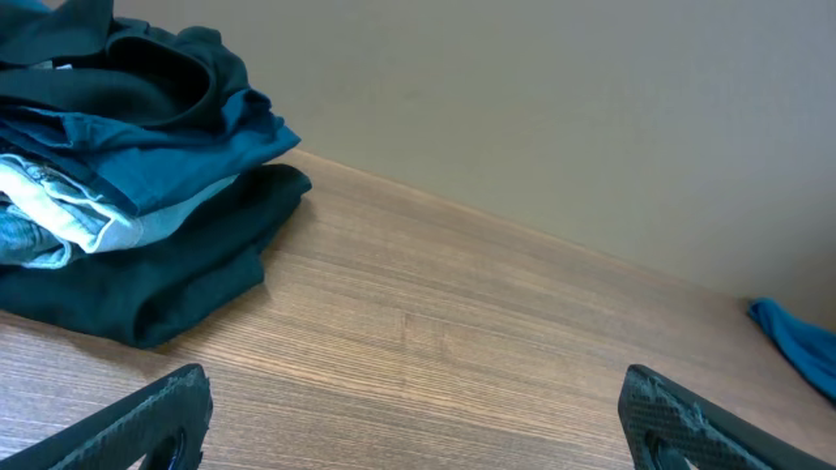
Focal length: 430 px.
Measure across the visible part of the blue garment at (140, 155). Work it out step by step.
Physical size ≈ 19.6 cm
Edges: (50, 162), (297, 144)
Size in pixels = √((297 − 50)² + (162 − 144)²) = 248 px
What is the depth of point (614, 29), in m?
0.518
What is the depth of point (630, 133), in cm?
59.2
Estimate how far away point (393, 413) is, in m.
0.294
